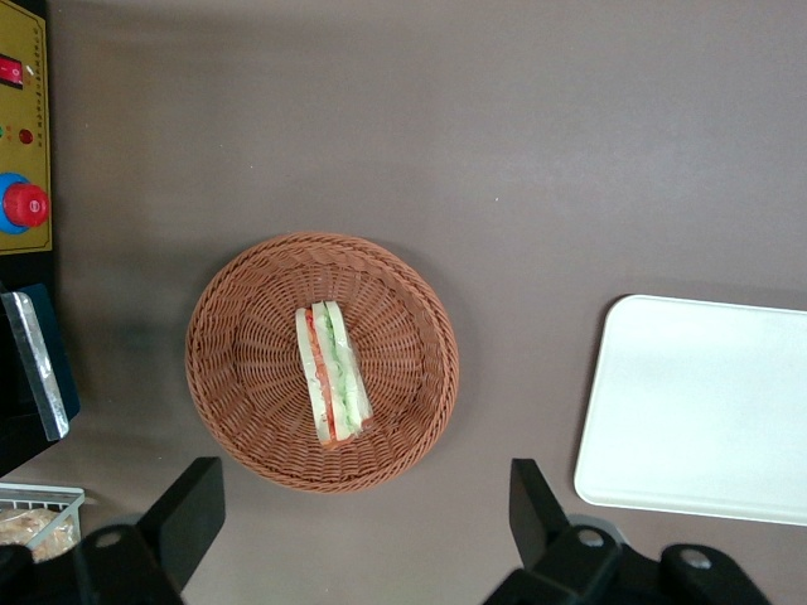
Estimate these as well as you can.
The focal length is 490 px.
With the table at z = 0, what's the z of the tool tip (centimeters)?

Around 39.7 centimeters

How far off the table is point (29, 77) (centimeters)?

Around 4.1 centimeters

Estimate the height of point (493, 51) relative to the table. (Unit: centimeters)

Around 0.0 centimeters

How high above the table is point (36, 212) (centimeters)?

Around 6.8 centimeters

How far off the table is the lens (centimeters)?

Around 54.4 centimeters

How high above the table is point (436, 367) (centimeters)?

Around 3.8 centimeters

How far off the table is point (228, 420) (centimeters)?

Around 3.8 centimeters

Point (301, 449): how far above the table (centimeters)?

Around 2.2 centimeters

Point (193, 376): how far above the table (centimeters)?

Around 5.2 centimeters

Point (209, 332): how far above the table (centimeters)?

Around 3.9 centimeters

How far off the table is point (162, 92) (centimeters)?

Around 0.0 centimeters

